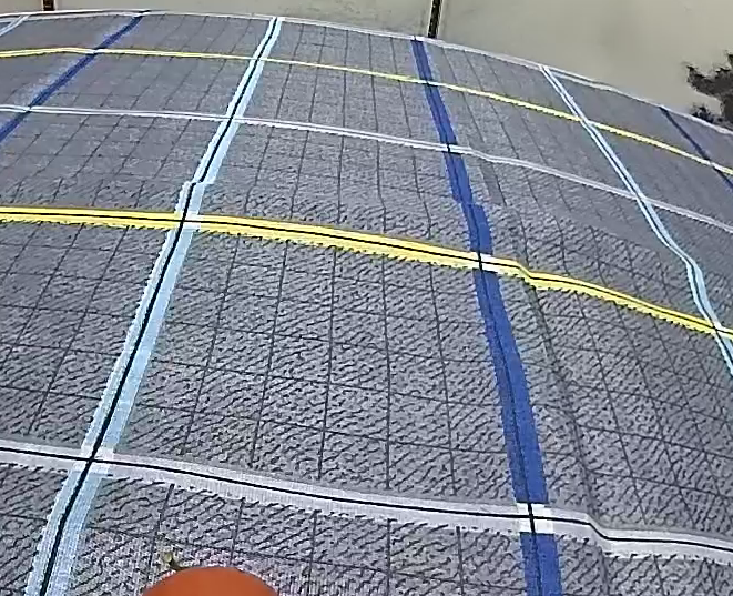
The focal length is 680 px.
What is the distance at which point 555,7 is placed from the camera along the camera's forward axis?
76.6cm

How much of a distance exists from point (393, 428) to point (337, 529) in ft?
0.115

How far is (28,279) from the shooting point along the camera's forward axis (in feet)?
0.641

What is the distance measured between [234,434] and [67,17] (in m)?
0.466

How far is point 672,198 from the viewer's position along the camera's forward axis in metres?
0.351

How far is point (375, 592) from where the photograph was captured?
13.0 cm

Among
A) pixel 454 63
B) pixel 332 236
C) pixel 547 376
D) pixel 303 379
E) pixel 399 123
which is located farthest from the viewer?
pixel 454 63

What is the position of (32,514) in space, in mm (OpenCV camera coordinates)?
(-72, 45, 129)

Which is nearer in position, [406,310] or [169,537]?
[169,537]

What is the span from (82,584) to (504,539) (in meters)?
0.093

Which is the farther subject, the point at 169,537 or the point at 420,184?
the point at 420,184

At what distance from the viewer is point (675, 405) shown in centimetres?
20.2

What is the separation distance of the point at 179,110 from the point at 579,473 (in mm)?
250

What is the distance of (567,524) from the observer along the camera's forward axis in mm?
154

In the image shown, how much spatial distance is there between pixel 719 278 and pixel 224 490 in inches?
9.78

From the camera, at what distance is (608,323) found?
0.230 meters

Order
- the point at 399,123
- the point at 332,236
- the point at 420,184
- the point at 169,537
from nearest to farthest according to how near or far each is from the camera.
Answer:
the point at 169,537
the point at 332,236
the point at 420,184
the point at 399,123

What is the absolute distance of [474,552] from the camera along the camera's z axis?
143mm

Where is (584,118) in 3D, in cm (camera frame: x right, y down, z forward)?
(14.8, -12.4, 43.1)

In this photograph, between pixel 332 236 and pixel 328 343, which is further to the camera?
pixel 332 236

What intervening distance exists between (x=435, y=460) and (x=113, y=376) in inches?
3.34

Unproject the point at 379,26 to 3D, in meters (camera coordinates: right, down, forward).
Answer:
(0.032, -0.348, 0.826)

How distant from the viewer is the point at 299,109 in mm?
340
